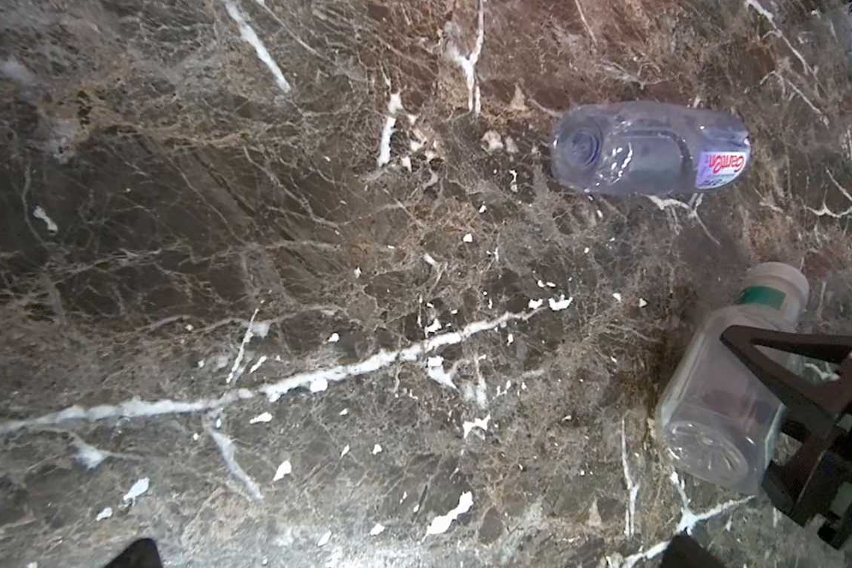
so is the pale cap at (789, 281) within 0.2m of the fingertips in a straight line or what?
no

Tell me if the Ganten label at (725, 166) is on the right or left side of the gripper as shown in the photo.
right

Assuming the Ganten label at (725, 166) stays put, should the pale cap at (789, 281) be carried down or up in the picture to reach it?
up

